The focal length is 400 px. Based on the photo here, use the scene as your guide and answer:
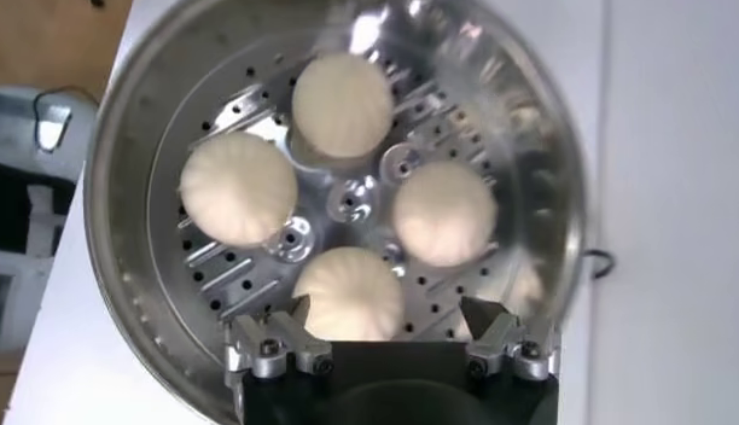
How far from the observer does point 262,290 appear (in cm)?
28.1

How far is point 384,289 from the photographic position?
261 mm

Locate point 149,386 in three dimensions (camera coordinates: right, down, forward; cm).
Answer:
(-21.7, 17.2, 39.0)

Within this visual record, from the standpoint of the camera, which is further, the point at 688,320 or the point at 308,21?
the point at 688,320

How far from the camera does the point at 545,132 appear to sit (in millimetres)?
265

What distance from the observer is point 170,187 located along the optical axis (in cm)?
27.8

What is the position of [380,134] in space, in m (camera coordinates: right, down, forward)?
(0.008, -0.057, 0.293)

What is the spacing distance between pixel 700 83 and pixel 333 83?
0.575 meters

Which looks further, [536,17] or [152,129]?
[536,17]

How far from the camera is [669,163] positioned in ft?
1.733

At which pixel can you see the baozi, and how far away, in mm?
(446, 214), 270 mm

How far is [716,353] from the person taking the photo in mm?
492

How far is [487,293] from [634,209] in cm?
32.2

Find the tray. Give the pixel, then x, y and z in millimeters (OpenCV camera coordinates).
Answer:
(354, 203), at (-12, -7, 305)

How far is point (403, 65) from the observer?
32.6 centimetres

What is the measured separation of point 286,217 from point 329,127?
6.9 centimetres

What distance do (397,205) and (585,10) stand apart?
480mm

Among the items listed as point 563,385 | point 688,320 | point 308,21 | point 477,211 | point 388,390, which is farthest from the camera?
point 688,320

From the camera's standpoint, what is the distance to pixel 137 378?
39.0cm
